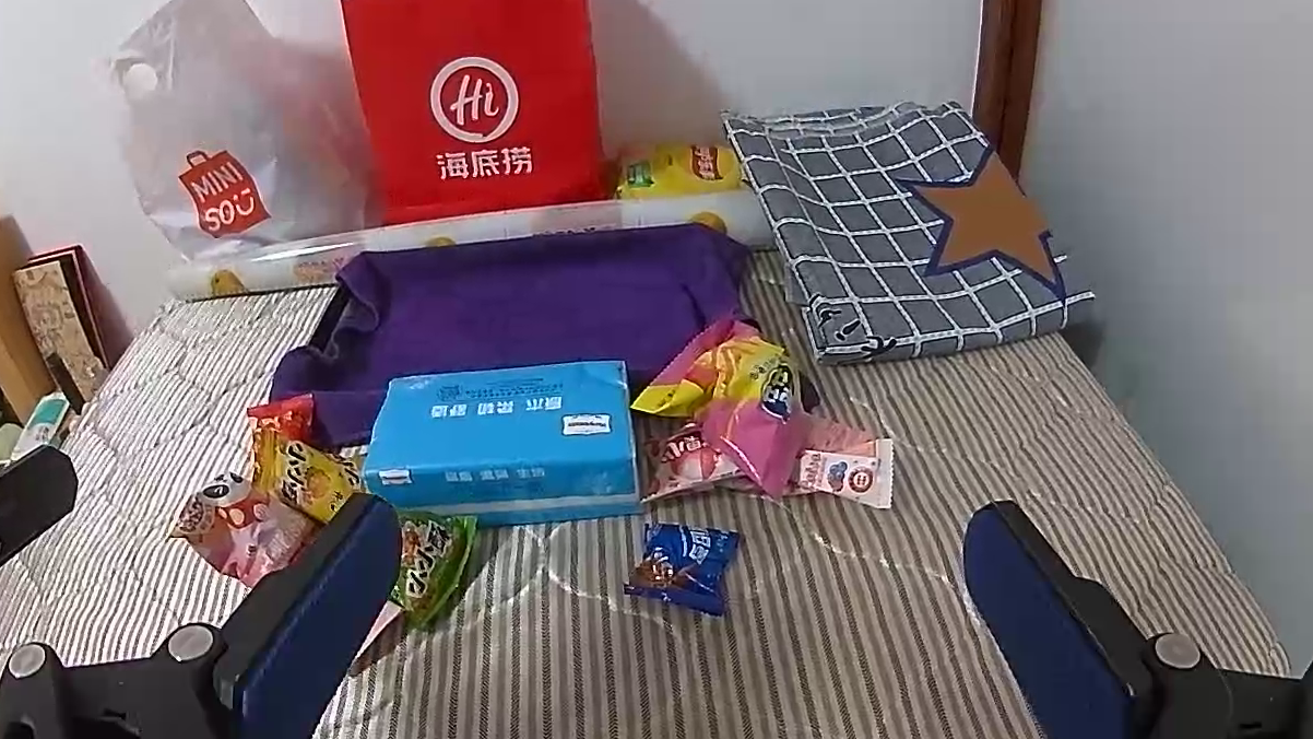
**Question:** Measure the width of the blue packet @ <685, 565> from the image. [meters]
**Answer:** 0.047 m

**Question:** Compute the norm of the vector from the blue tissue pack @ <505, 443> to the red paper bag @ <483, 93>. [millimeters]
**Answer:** 361 mm

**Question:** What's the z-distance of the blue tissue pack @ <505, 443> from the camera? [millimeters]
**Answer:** 356 mm

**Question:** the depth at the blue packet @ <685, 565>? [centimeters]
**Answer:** 33.3 cm

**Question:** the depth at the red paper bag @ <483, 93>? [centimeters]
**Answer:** 57.8 cm

